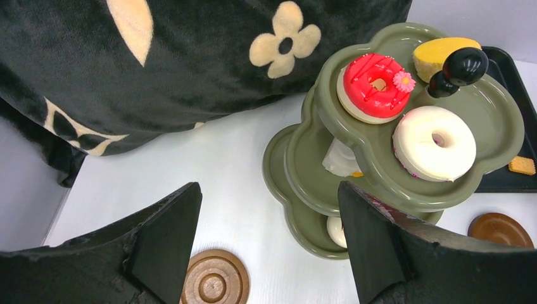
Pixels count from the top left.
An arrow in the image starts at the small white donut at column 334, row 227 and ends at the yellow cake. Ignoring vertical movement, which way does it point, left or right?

right

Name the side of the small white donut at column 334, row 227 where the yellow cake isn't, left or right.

left

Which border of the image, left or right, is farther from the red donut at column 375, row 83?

left

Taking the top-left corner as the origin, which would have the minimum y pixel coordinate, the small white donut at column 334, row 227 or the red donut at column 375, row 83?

the red donut

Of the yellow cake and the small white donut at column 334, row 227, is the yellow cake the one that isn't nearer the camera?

no

